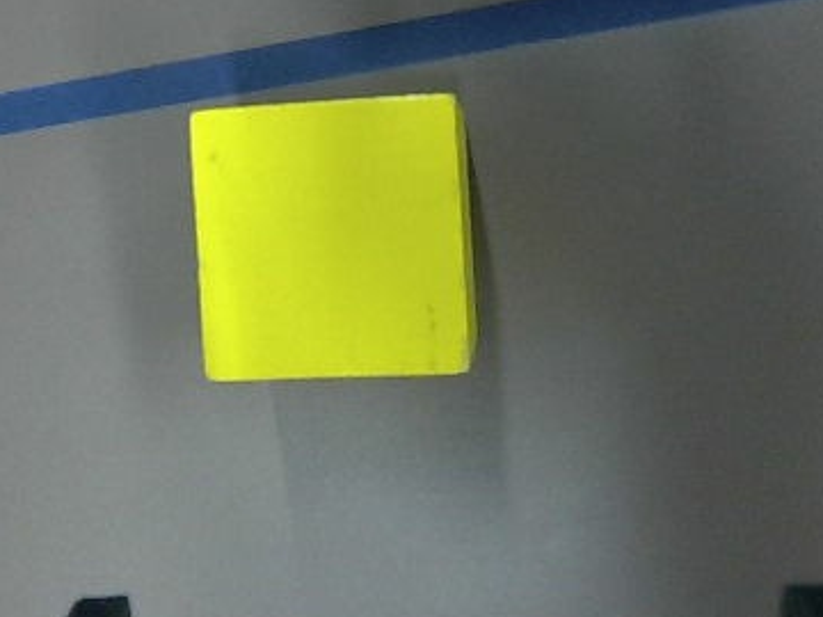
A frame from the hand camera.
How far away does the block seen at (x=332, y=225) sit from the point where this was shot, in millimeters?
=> 203
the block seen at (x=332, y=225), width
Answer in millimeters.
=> 53
